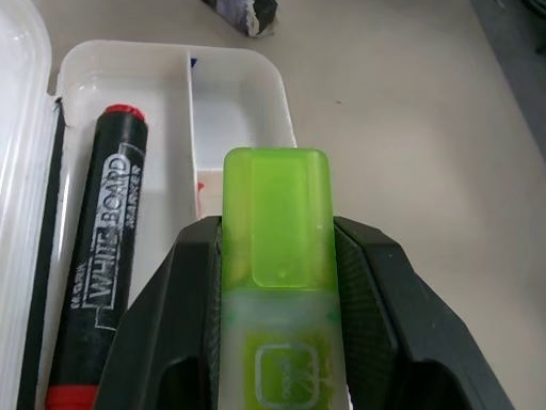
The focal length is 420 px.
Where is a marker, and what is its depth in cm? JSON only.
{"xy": [96, 292], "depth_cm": 12.0}
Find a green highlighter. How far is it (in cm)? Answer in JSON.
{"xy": [284, 406], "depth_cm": 7.4}
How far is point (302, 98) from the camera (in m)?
0.192
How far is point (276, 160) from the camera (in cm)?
9.5
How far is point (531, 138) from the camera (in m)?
0.207
